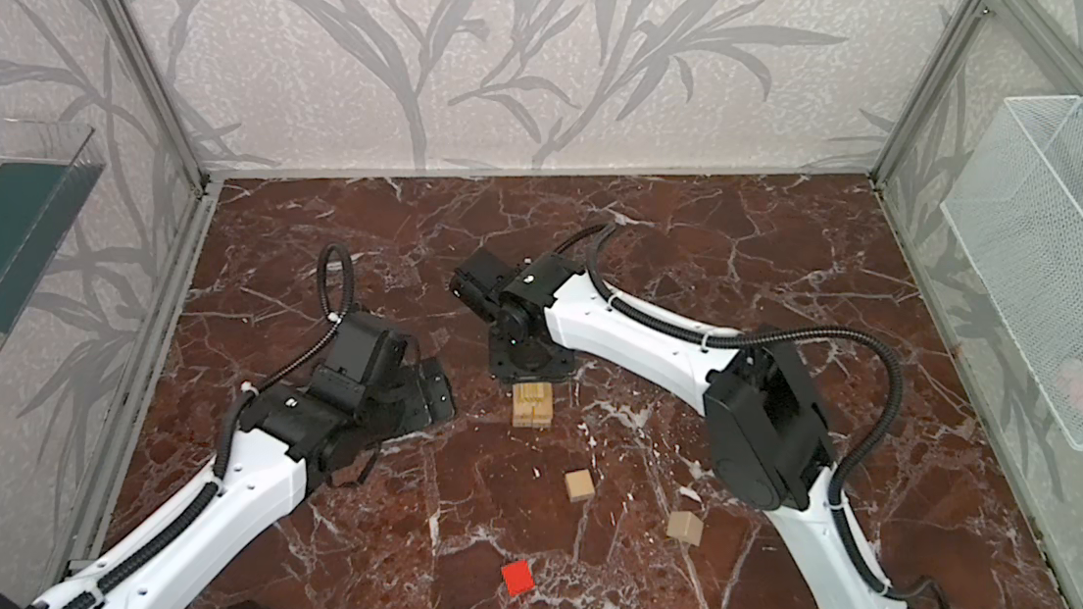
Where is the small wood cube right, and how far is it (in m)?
(685, 525), 0.850 m
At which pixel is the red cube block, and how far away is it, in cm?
(518, 579), 81.9 cm
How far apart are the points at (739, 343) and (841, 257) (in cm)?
64.7
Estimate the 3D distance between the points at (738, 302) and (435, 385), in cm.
53.0
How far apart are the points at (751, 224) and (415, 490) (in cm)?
67.6
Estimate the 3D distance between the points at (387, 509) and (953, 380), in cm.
78.4
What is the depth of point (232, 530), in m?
0.502
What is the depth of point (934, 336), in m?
1.047
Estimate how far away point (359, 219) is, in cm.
118.9
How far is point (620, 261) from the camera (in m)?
1.128
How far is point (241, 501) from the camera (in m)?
0.510
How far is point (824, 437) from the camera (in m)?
0.597
